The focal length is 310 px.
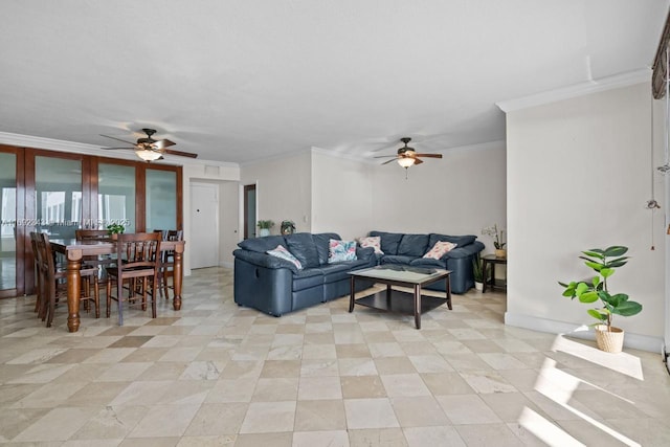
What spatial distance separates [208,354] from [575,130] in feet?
13.7

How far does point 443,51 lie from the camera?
2.47 meters

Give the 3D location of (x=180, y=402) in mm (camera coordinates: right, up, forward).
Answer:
(-1018, -1180, 2047)

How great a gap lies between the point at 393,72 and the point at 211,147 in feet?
13.1

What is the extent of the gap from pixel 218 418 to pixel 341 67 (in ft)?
9.13

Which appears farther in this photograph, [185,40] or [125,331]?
[125,331]

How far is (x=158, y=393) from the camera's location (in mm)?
2164

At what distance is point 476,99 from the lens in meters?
3.51

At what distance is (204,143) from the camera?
545cm

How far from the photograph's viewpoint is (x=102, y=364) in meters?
2.59

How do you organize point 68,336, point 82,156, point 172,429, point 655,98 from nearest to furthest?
point 172,429
point 655,98
point 68,336
point 82,156

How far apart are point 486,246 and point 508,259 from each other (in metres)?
2.29

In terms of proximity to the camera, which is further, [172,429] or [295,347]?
[295,347]

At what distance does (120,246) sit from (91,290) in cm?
197

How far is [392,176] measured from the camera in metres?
6.97

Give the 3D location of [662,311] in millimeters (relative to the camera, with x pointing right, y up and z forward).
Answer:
(2939, -790, 2789)

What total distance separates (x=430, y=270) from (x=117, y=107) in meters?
4.37

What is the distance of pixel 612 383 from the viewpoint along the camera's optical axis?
2250mm

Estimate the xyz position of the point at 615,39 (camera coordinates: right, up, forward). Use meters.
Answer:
(2.11, 1.39, 2.34)

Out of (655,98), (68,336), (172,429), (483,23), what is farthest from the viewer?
(68,336)

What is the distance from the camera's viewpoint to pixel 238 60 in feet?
8.46

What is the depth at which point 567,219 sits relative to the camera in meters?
3.20

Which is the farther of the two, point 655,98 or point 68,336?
point 68,336
